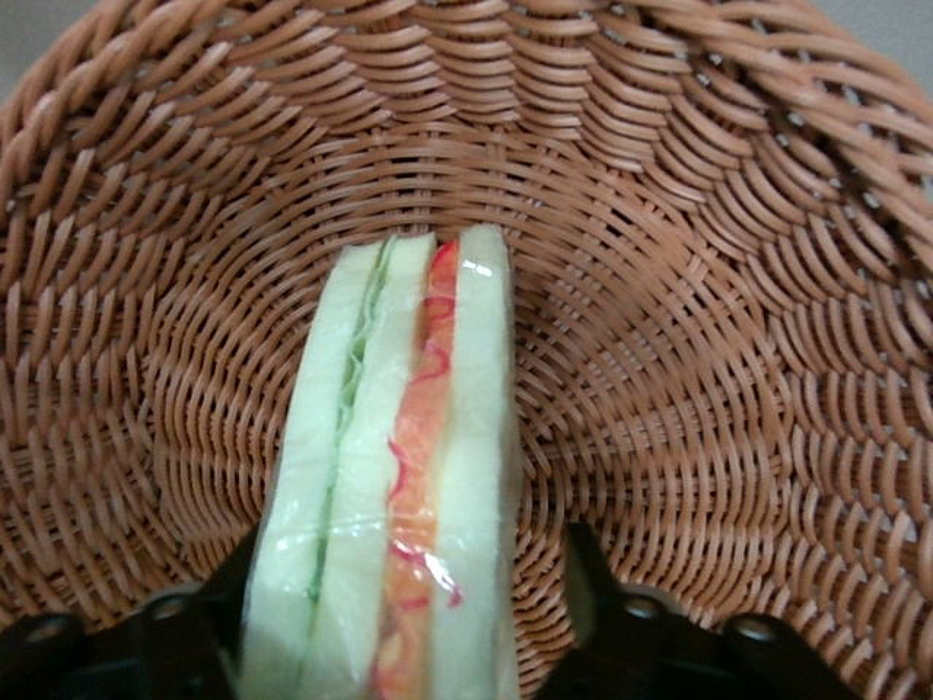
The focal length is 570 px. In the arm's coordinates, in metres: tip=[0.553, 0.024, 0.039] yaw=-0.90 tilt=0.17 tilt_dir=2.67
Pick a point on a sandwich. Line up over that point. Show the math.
Sandwich: at (387, 481)
Where the gripper would land: (445, 497)
Offset right in the picture ≈ 0.002 m
Offset up in the picture ≈ 0.040 m
Picture right, in the arm's axes = (cos(yaw), sin(yaw)) = (cos(-0.90), sin(-0.90)) = (0.622, -0.783)
Picture up, in the arm's axes = (-sin(yaw), cos(yaw)) = (0.783, 0.622)
Move = offset right × picture right + offset up × picture up = 0.002 × (0.622, -0.783) + 0.040 × (0.783, 0.622) = (0.033, 0.023) m
New position = tip + move = (0.553, 0.024) + (0.033, 0.023) = (0.586, 0.047) m
Distance to move = √(0.033² + 0.023²) = 0.040 m
Already lined up (within 0.02 m)? 0.040 ≥ 0.02, so no
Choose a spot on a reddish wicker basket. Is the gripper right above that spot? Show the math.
Reddish wicker basket: at (687, 365)
Where the gripper would land: (445, 497)
Offset right in the picture ≈ 0.073 m
Offset up in the picture ≈ 0.048 m
Picture right, in the arm's axes = (cos(yaw), sin(yaw)) = (cos(-0.90), sin(-0.90)) = (0.622, -0.783)
Picture up, in the arm's axes = (-sin(yaw), cos(yaw)) = (0.783, 0.622)
Move = offset right × picture right + offset up × picture up = 0.073 × (0.622, -0.783) + 0.048 × (0.783, 0.622) = (0.083, -0.027) m
New position = tip + move = (0.553, 0.024) + (0.083, -0.027) = (0.636, -0.003) m
Distance to move = √(0.083² + (-0.027)²) = 0.087 m
Lined up (within 0.02 m)? 0.087 ≥ 0.02, so no
